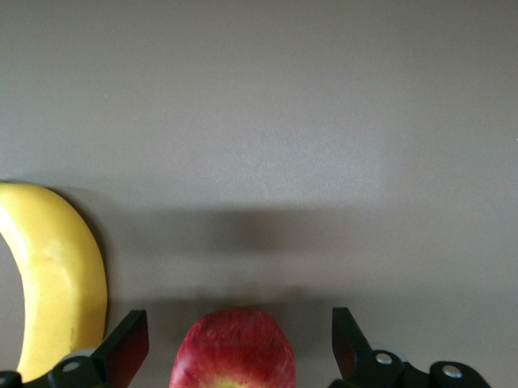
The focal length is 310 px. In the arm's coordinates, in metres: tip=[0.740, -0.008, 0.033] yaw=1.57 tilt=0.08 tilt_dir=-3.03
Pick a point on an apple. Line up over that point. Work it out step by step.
Apple: pixel (233, 352)
Where the gripper would land: (242, 311)
Offset right in the picture: about -0.003 m
Offset up in the picture: about -0.010 m
Picture right, in the arm's axes = (cos(yaw), sin(yaw)) = (cos(1.57), sin(1.57)) = (0.001, 1.000)
Picture up, in the arm's axes = (-sin(yaw), cos(yaw)) = (-1.000, 0.001)
Move = offset right * picture right + offset up * picture up = -0.003 * (0.001, 1.000) + (-0.010) * (-1.000, 0.001) = (0.010, -0.003) m
New position = tip + move = (0.740, -0.008) + (0.010, -0.003) = (0.750, -0.011) m
Length of the move = sqrt(0.010^2 + (-0.003)^2) = 0.010 m
Lined up already (within 0.02 m)? 0.010 < 0.02, so yes
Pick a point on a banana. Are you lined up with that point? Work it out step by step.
Banana: pixel (57, 275)
Where the gripper would land: (242, 311)
Offset right in the picture: about -0.102 m
Offset up in the picture: about 0.021 m
Picture right, in the arm's axes = (cos(yaw), sin(yaw)) = (cos(1.57), sin(1.57)) = (0.001, 1.000)
Picture up, in the arm's axes = (-sin(yaw), cos(yaw)) = (-1.000, 0.001)
Move = offset right * picture right + offset up * picture up = -0.102 * (0.001, 1.000) + 0.021 * (-1.000, 0.001) = (-0.021, -0.102) m
New position = tip + move = (0.740, -0.008) + (-0.021, -0.102) = (0.719, -0.110) m
Length of the move = sqrt((-0.021)^2 + (-0.102)^2) = 0.104 m
Lined up (within 0.02 m)? 0.104 >= 0.02, so no
